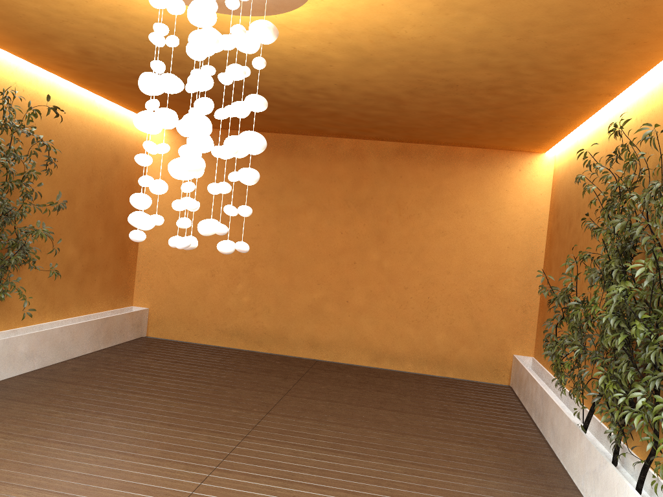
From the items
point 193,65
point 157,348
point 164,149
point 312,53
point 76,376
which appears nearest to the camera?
point 164,149

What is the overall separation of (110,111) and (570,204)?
554cm

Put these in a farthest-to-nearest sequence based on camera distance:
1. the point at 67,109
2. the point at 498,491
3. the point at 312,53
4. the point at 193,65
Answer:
1. the point at 67,109
2. the point at 193,65
3. the point at 312,53
4. the point at 498,491

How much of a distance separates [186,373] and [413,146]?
4.02m

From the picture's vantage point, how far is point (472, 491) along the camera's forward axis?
3905 mm

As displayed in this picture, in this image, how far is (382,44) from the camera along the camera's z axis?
3.98 meters

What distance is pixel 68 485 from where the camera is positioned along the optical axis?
3.39m

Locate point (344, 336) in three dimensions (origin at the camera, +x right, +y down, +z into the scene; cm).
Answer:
(18, 118, 769)

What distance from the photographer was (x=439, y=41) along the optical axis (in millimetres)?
3806

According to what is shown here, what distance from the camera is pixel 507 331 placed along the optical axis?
7367 millimetres

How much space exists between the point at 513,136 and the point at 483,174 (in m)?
0.95

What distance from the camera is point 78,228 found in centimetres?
670

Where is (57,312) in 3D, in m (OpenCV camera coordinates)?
(-3.08, 0.72, 6.47)

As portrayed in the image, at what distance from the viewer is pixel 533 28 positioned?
11.3 feet

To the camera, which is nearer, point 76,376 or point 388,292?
point 76,376

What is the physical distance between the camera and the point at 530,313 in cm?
732

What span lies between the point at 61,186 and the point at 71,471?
12.1 feet

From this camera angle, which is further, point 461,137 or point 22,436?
point 461,137

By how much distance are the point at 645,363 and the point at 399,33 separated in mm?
2534

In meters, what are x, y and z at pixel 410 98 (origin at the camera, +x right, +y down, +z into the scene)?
(0.73, -1.39, 5.31)

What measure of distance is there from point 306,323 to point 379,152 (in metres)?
2.50

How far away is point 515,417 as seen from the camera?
5.84 m
